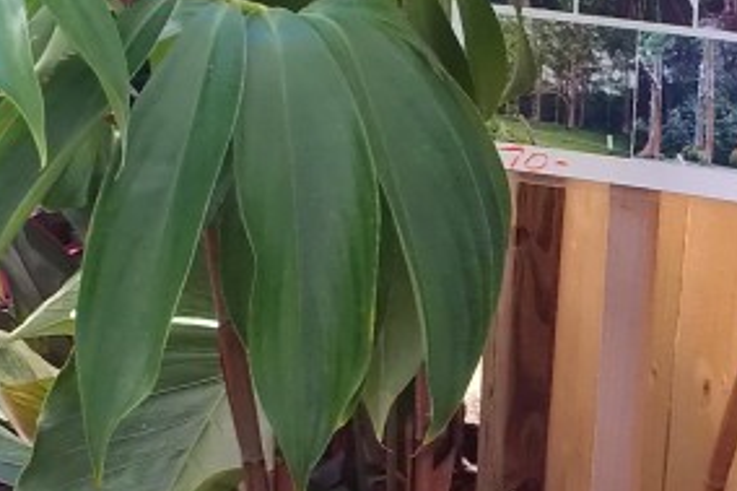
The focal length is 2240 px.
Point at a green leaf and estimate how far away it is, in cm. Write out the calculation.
Pixel: (302, 232)
Edges: (291, 14), (302, 487)
Size in the image = √((302 − 291)² + (487 − 14)²) = 473 px
Real size ≈ 18.5 cm
Depth = focal length × real size / size in the image = 2240 × 18.5 / 473 = 87.6 cm
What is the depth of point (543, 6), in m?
1.29
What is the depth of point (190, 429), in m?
1.32
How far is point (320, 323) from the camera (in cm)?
88.7
